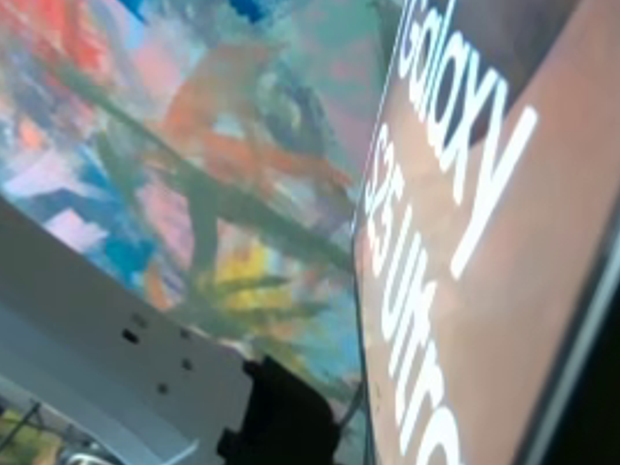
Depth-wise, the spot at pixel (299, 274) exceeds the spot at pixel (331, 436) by 84 cm.
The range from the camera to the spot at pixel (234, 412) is 35 cm.
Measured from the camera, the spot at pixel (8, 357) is 31 cm away.
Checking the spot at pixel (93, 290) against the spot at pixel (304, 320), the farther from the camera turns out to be the spot at pixel (304, 320).
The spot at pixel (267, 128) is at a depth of 102 cm.
